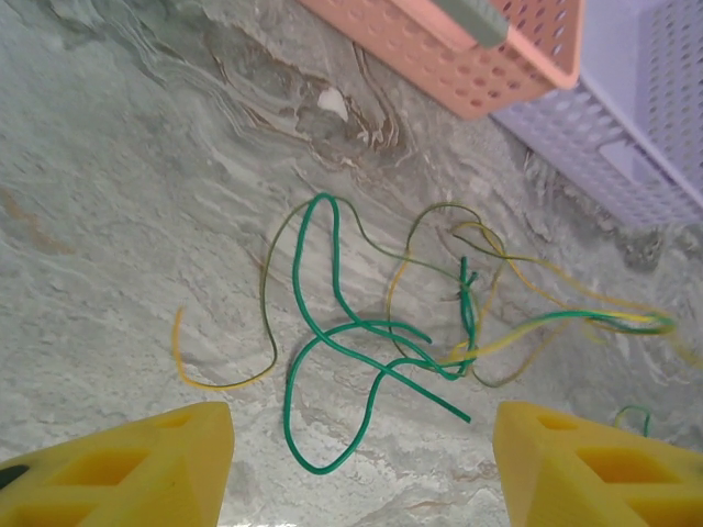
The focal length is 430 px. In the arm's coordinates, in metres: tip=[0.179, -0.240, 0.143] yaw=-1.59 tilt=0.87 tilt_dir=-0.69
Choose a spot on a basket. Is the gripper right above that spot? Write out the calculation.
Basket: at (481, 55)
Going straight down, the gripper lands at: (194, 384)
Gap right in the picture ≈ 0.131 m
Gap up in the picture ≈ 0.186 m
Picture right, in the arm's axes = (cos(yaw), sin(yaw)) = (cos(-1.59), sin(-1.59)) = (-0.019, -1.000)
Picture up, in the arm's axes = (-sin(yaw), cos(yaw)) = (1.000, -0.019)
Move = gap right × picture right + gap up × picture up = 0.131 × (-0.019, -1.000) + 0.186 × (1.000, -0.019) = (0.184, -0.135) m
Target = tip + move = (0.179, -0.240) + (0.184, -0.135) = (0.363, -0.375) m
Distance to move = √(0.184² + (-0.135)²) = 0.228 m
Lined up (within 0.02 m)? 0.228 ≥ 0.02, so no
